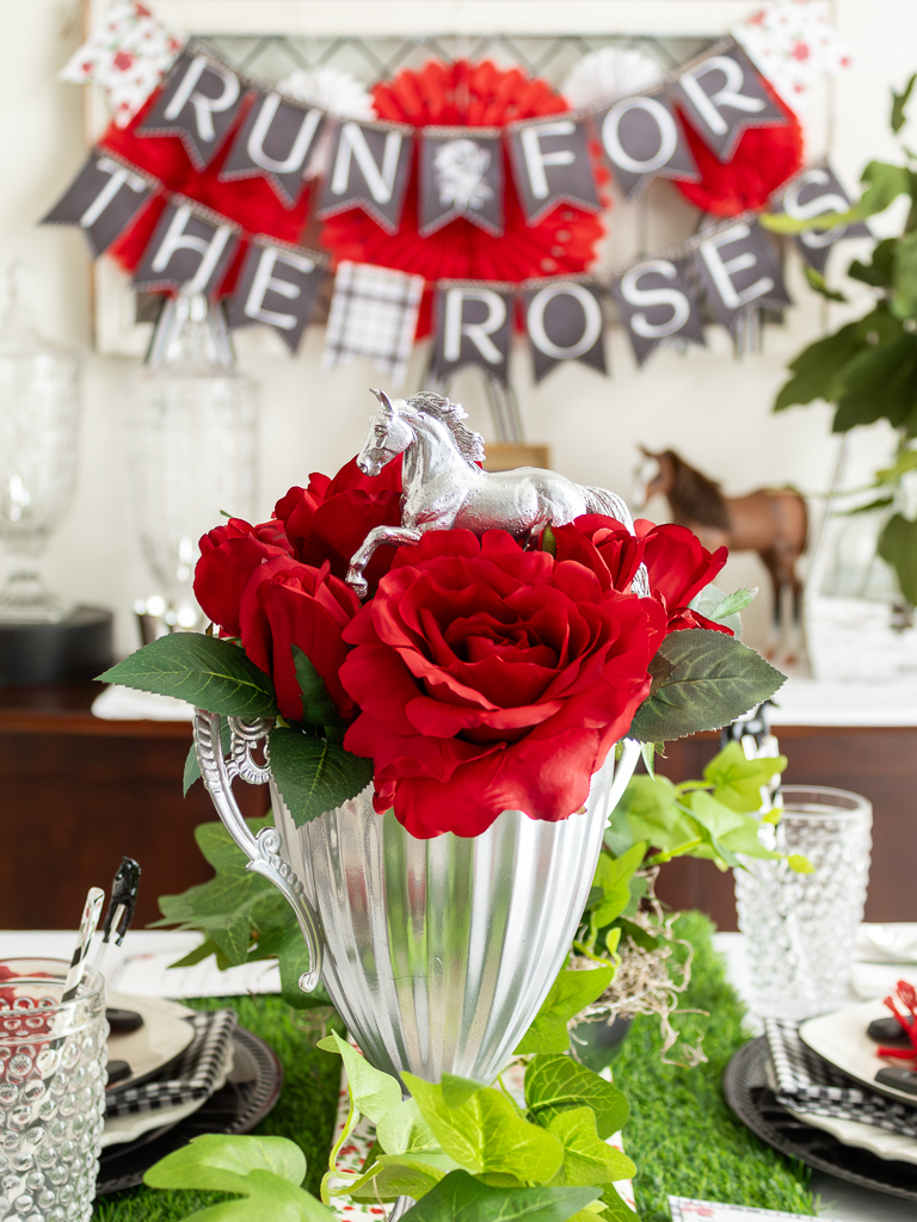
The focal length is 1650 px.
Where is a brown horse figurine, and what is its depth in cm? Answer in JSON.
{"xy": [740, 526], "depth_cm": 171.4}
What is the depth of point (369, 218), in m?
1.731
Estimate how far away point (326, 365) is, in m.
1.733
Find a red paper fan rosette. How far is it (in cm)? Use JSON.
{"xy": [461, 236], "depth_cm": 174.4}
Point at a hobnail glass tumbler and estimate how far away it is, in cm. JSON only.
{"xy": [806, 905], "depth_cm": 100.8}
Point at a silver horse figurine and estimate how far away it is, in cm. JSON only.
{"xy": [462, 482], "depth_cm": 78.4}
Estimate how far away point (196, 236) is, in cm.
173.1
